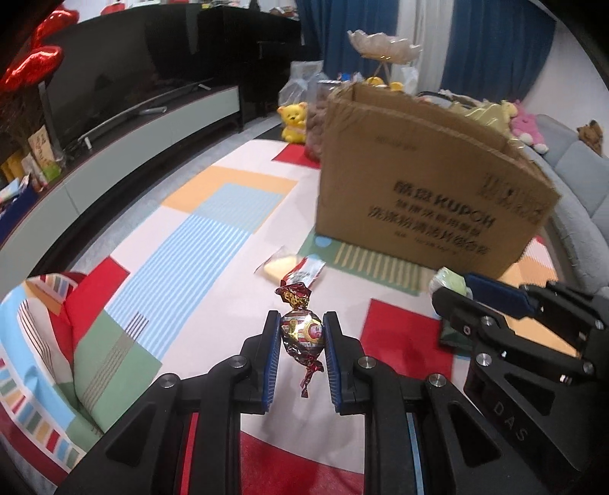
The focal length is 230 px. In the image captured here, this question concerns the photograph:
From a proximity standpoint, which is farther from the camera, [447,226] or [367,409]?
[447,226]

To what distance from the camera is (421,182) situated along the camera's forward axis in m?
0.17

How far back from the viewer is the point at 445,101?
1.31 m

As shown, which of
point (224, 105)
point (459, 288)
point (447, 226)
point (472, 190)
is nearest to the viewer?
point (459, 288)

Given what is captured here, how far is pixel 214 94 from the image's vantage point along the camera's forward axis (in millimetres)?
1143

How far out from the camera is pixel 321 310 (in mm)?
203

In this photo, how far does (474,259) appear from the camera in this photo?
197 millimetres

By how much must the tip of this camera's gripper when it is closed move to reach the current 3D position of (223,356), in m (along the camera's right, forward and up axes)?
(-0.064, 0.041, -0.045)

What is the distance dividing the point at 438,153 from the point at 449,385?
0.517 feet

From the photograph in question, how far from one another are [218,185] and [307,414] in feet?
1.06

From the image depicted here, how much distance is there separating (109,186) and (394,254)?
46.70 inches

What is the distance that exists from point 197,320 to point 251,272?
71 millimetres

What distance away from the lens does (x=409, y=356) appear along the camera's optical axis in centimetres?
17.4

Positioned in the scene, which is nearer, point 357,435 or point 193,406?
point 193,406

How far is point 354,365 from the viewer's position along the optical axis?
0.08m

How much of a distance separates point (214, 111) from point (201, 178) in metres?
1.27

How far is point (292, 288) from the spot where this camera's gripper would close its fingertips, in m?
0.02

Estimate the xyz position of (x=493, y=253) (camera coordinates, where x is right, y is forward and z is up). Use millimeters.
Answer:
(197, 181, 5)

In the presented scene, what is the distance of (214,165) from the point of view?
1.256 ft

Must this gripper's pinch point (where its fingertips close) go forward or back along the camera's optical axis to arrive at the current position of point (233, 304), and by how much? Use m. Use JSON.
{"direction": "forward", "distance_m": 0.074}

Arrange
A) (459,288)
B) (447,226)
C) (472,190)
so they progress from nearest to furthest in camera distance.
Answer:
1. (459,288)
2. (472,190)
3. (447,226)

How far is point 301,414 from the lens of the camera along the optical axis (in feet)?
0.47

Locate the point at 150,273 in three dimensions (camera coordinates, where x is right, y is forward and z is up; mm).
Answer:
(-169, 222, -16)

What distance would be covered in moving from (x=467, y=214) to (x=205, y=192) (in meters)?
0.34

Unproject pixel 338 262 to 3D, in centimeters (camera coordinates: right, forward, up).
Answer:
(3.8, 23.9, -0.4)

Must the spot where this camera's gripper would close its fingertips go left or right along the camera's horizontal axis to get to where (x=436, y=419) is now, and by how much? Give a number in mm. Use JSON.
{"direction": "right", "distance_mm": 40}
